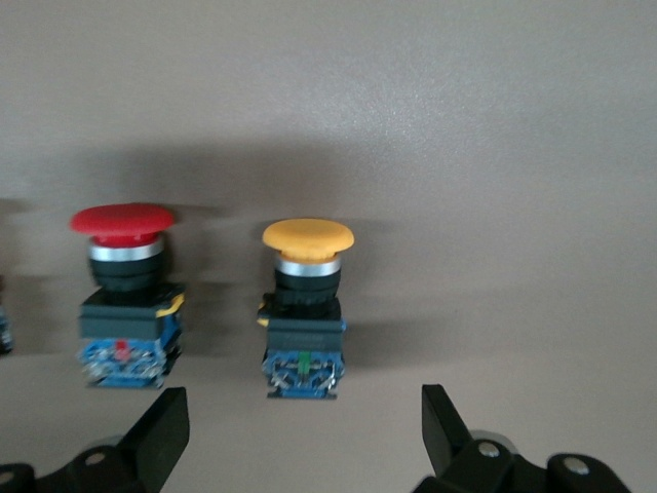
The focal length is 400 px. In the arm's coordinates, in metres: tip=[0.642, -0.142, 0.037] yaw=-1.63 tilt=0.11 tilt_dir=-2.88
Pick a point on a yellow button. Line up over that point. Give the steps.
Yellow button: pixel (304, 240)
Where the gripper would land: (305, 370)
Offset right in the picture ≈ 0.001 m
Offset up in the picture ≈ 0.060 m
Picture right, in the arm's axes = (cos(yaw), sin(yaw)) = (cos(-1.63), sin(-1.63)) = (-0.059, -0.998)
Picture up, in the arm's axes = (-sin(yaw), cos(yaw)) = (0.998, -0.059)
Move = offset right * picture right + offset up * picture up = 0.001 * (-0.059, -0.998) + 0.060 * (0.998, -0.059) = (0.060, -0.005) m
New position = tip + move = (0.642, -0.142) + (0.060, -0.005) = (0.702, -0.147) m
Length of the move = sqrt(0.060^2 + (-0.005)^2) = 0.060 m
Already lined up (within 0.02 m)? 0.060 >= 0.02, so no
